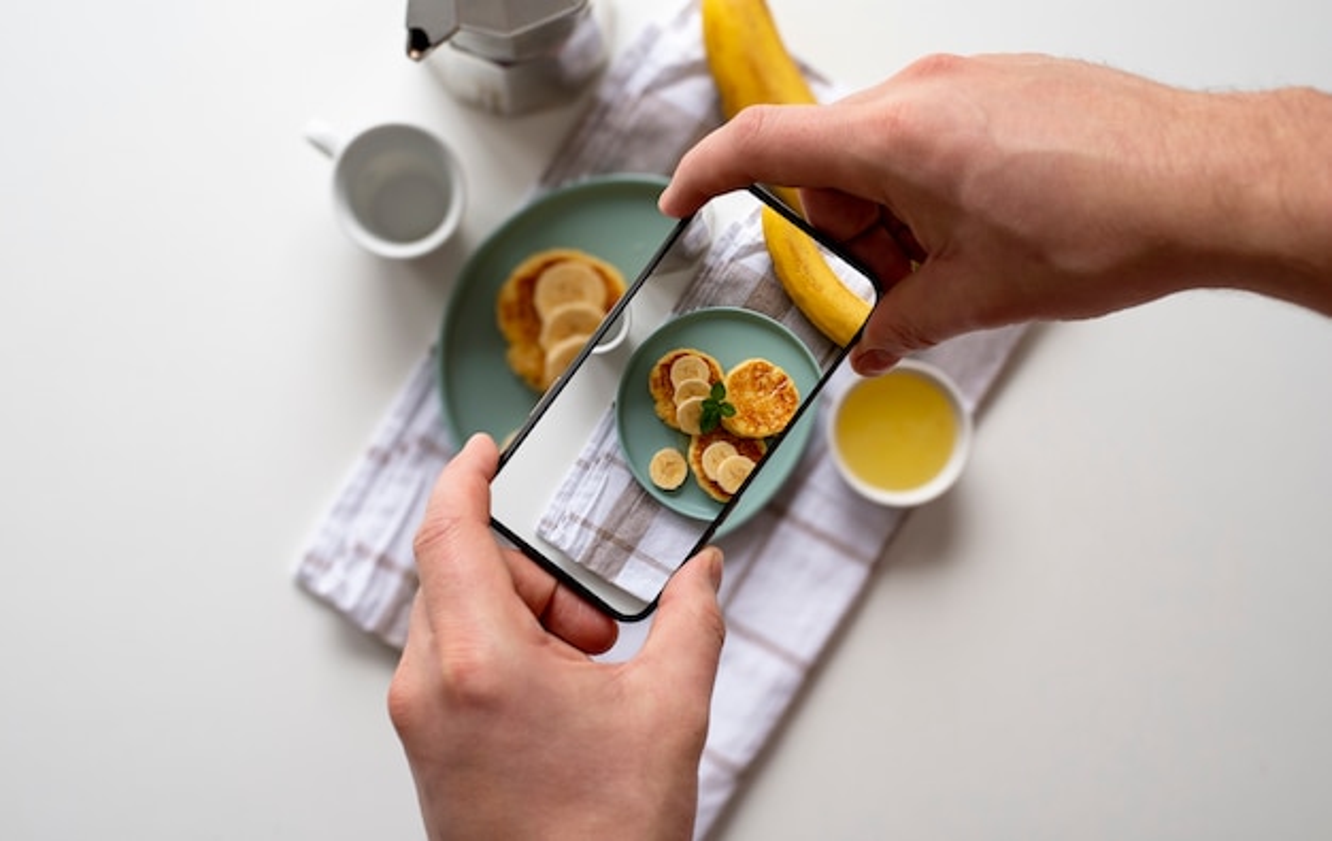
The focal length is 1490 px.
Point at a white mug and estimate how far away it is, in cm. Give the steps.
Location: (394, 188)
Opposite edges: (313, 122), (452, 235)
Span in the image = sqrt((452 - 313)**2 + (235 - 122)**2) = 179 px
Physical span ~ 10.9 cm
Depth = focal length * physical span / span in the image = 1490 * 10.9 / 179 = 90.7 cm
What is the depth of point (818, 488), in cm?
90.8
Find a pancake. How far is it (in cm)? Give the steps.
Location: (545, 301)
Opposite edges: (505, 358), (590, 254)
Span in the image = sqrt((590 - 505)**2 + (358 - 254)**2) = 134 px
Physical span ~ 8.1 cm
Depth = focal length * physical span / span in the image = 1490 * 8.1 / 134 = 90.1 cm
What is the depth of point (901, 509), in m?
0.906
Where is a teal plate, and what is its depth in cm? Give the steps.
Location: (488, 269)
Opposite edges: (445, 429), (628, 175)
Span in the image = sqrt((628 - 445)**2 + (429 - 175)**2) = 313 px
Physical span ~ 19.0 cm
Depth = focal length * physical span / span in the image = 1490 * 19.0 / 313 = 90.4 cm
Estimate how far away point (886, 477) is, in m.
0.900
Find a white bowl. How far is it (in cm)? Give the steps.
Location: (901, 435)
Opposite edges: (854, 488), (950, 380)
Span in the image = sqrt((950 - 854)**2 + (488 - 380)**2) = 144 px
Physical span ~ 8.7 cm
Depth = focal length * physical span / span in the image = 1490 * 8.7 / 144 = 90.0 cm
